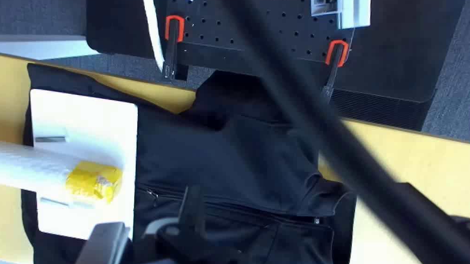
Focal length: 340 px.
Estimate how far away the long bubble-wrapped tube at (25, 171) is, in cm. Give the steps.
Actual size ≈ 7.6 cm
Opposite edges: (22, 189), (31, 147)
Apparent size = √((31 − 22)² + (189 − 147)²) = 43 px
Depth = focal length × actual size ÷ apparent size = 340 × 7.6 ÷ 43 = 60.1 cm
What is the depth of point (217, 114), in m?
0.596
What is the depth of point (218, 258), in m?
0.098
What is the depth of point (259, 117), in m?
0.587
